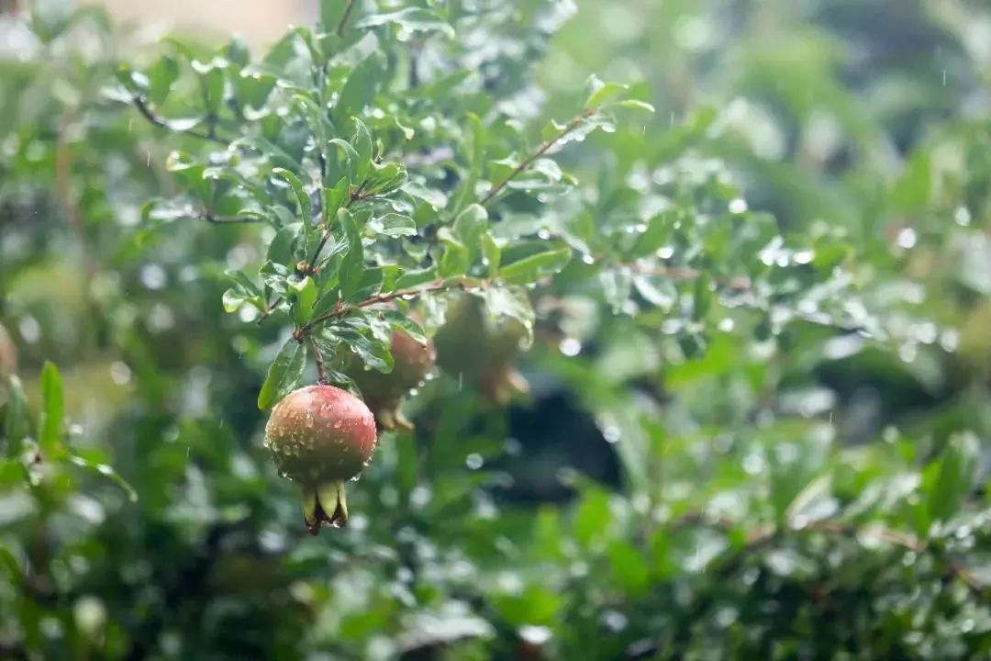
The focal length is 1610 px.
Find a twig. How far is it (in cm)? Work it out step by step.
Location: (387, 298)
Edges: (296, 330), (488, 281)
Span in pixels = √((488 - 296)² + (330 - 281)²) = 198 px
Actual span ≈ 9.2 cm
Distance from the camera = focal length × actual span / span in pixels = 1610 × 9.2 / 198 = 74.8 cm
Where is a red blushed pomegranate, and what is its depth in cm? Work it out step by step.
Location: (320, 448)
Edges: (318, 385), (318, 532)
Span in pixels = 532 - 385 = 147 px
Actual span ≈ 6.7 cm
Distance from the camera = focal length × actual span / span in pixels = 1610 × 6.7 / 147 = 73.4 cm
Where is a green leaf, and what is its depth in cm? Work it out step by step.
Location: (472, 163)
Edges: (459, 212), (478, 116)
Span in pixels = √((478 - 459)² + (212 - 116)²) = 98 px
Actual span ≈ 4.9 cm
Distance from the camera = focal length × actual span / span in pixels = 1610 × 4.9 / 98 = 80.5 cm
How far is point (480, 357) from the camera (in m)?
0.950
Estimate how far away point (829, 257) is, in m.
0.898
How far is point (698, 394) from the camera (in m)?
1.186
